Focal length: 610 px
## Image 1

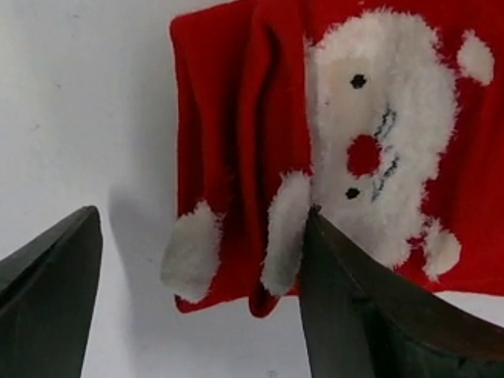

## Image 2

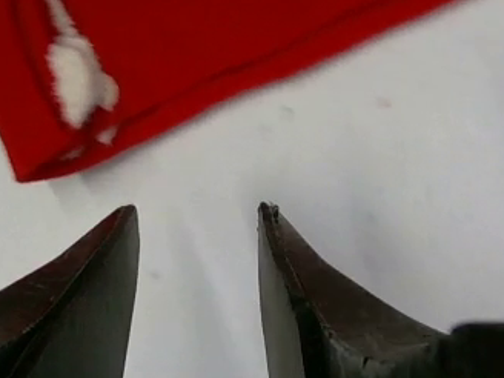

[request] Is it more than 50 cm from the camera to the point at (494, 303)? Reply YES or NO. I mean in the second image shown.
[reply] NO
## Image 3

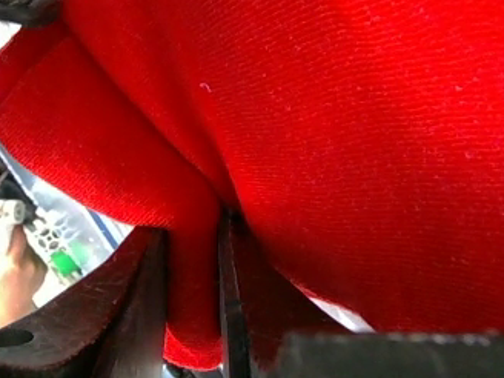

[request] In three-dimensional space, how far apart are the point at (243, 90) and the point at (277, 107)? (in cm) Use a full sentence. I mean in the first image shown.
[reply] The distance from the point at (243, 90) to the point at (277, 107) is 0.8 cm.
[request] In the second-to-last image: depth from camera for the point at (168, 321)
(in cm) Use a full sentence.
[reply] The picture puts the point at (168, 321) at a depth of 22.7 cm.
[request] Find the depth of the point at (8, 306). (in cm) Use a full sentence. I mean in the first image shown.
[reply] In camera coordinates, the point at (8, 306) has a depth of 8.8 cm.
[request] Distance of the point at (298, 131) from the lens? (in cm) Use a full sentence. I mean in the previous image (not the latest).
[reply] The point at (298, 131) lies at roughly 20.5 cm from the camera.
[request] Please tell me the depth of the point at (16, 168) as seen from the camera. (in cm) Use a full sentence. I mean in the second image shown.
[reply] The point at (16, 168) has a depth from the camera of 18.0 cm.
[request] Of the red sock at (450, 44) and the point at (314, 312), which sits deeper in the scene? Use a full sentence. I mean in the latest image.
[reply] Of the red sock at (450, 44) and the point at (314, 312), the more distant from the viewpoint is the point at (314, 312).
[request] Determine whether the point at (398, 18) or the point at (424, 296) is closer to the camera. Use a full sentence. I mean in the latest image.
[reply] Depth-wise, of the point at (398, 18) and the point at (424, 296), the nearer is the point at (398, 18).
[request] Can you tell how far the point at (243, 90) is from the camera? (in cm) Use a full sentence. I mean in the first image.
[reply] The camera is separated from the point at (243, 90) by 12.3 cm.
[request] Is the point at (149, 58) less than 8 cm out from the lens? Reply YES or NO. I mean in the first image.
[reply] NO
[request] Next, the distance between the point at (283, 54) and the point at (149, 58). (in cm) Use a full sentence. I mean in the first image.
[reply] Taking depth into account, the point at (283, 54) and the point at (149, 58) are 3.5 cm apart.
